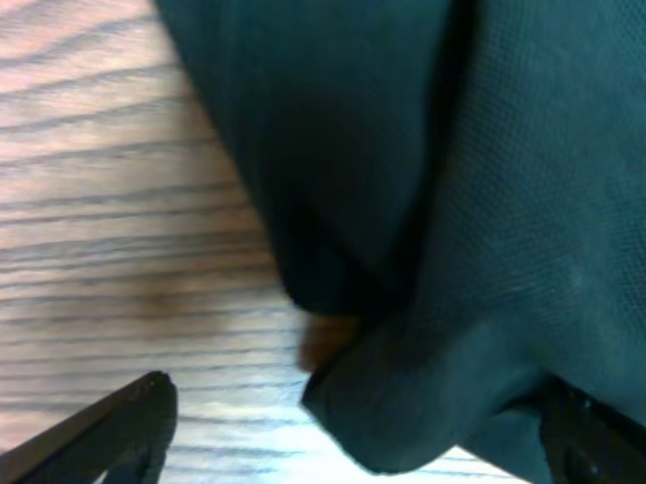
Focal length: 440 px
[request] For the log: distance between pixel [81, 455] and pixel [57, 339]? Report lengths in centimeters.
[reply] Roughly 6.8 cm.
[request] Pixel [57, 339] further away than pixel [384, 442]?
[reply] Yes
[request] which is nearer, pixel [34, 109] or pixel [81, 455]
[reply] Pixel [81, 455] is in front.
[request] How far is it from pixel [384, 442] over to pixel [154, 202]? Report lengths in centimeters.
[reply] About 8.5 cm, straight-line.
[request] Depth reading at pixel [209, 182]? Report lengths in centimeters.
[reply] Pixel [209, 182] sits about 12.2 cm away.
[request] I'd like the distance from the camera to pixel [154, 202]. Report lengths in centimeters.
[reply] The camera is 12.2 cm from pixel [154, 202].
